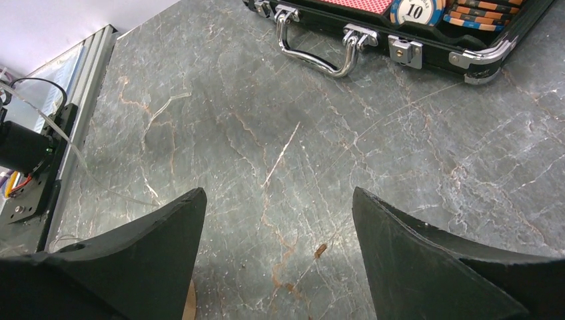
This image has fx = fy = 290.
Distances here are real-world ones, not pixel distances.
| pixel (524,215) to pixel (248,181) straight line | 7.7 inches |
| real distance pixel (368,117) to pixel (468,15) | 3.8 inches |
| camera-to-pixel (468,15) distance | 7.7 inches |
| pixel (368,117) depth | 9.4 inches |
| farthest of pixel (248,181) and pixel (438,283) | pixel (248,181) |
